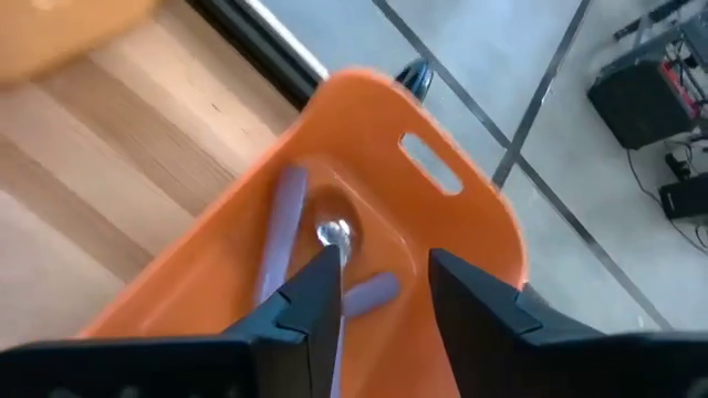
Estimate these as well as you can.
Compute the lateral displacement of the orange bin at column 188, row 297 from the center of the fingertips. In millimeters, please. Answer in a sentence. The TCP must translate sideways to align with the orange bin at column 188, row 297, by 98 mm left.
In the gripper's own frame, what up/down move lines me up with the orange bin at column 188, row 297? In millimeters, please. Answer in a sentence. The up/down move of the end effector in its own frame that lines it up with the orange bin at column 188, row 297 is 55 mm down.
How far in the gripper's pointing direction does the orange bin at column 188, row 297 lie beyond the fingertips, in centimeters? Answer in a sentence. Projected onto the approach axis, the distance from the fingertips to the orange bin at column 188, row 297 comes to 6 cm.
